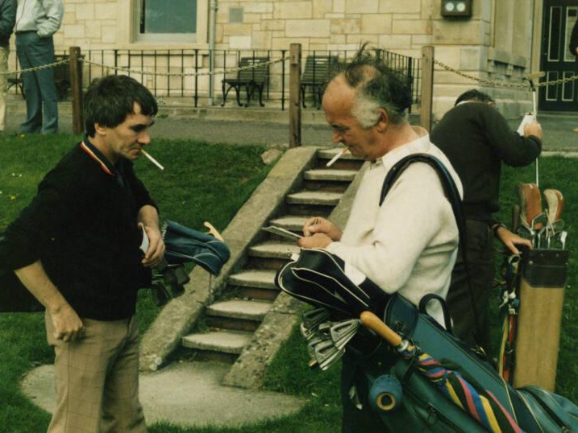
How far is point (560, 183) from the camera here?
8.81 meters

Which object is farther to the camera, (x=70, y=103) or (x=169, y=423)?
(x=70, y=103)

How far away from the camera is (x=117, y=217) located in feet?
12.3

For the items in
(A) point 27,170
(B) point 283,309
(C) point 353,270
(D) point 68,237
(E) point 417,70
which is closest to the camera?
(C) point 353,270

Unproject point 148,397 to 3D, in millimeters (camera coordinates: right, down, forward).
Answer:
(-903, 1165, 6418)

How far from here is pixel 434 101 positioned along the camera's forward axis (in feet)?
52.9

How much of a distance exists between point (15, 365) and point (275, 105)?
11.6 meters

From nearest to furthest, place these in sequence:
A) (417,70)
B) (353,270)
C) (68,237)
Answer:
1. (353,270)
2. (68,237)
3. (417,70)

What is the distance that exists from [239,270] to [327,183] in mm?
1511

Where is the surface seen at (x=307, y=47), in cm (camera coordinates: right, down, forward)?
(33, -302, 1775)

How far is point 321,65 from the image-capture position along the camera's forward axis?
684 inches

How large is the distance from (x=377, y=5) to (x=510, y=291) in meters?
12.3

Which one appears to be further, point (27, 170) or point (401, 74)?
point (27, 170)

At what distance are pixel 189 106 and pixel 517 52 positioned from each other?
22.1 feet

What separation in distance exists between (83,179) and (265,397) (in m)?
3.07

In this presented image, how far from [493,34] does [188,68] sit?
565cm

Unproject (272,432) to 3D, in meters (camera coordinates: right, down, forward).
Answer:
(-0.09, 1.21, 5.56)

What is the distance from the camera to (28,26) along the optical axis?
12.6m

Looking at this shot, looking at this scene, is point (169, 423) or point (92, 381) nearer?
point (92, 381)

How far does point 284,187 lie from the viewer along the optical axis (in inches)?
355

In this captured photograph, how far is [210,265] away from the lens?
4028 millimetres

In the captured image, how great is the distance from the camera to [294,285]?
10.0ft

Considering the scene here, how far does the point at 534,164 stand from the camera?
9248mm
